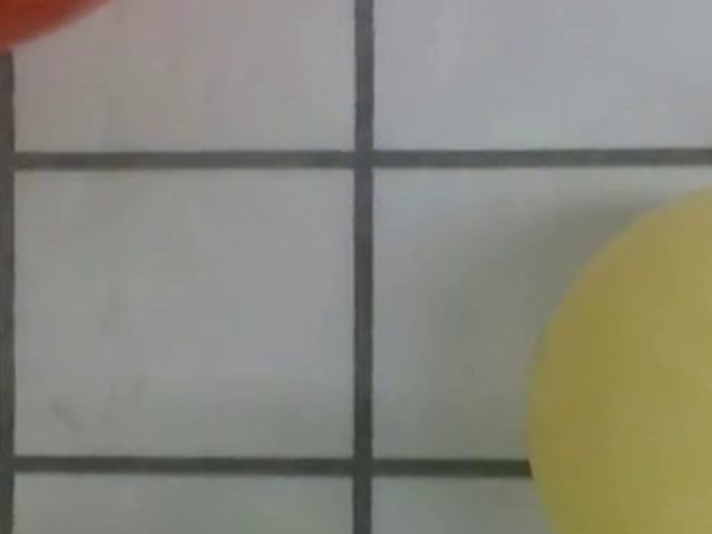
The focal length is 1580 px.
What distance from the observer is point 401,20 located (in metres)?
0.22

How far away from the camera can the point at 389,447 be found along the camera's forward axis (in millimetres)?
209

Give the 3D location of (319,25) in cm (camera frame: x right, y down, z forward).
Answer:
(-0.5, -3.2, 21.7)

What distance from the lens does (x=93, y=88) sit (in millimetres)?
220

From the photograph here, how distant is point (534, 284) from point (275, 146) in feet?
0.13

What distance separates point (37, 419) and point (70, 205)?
2.9 cm

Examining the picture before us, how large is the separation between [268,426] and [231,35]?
53 mm

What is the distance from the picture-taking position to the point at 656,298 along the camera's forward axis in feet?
0.56

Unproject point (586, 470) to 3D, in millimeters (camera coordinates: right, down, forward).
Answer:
(26, 23, 175)

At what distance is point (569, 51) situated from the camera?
21.2 cm

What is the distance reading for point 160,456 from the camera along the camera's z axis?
21.2cm

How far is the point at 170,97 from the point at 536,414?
70 mm

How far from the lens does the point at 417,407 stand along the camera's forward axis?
0.21 meters

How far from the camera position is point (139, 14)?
8.67 inches

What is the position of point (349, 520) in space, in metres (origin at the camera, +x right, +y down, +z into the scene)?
(-0.001, 0.034, 0.208)

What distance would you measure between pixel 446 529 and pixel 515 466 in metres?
0.01

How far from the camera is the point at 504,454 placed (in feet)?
0.68

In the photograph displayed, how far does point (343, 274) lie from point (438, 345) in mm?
16
